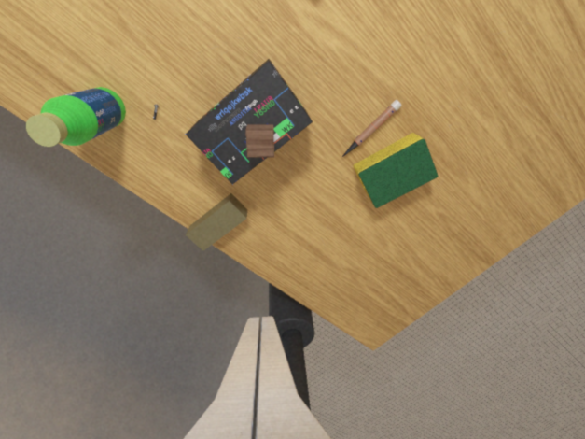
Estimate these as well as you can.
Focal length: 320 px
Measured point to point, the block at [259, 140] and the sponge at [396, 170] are 21.0 centimeters apart.
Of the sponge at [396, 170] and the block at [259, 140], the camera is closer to the block.
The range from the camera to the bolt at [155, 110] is 42.8 centimeters.
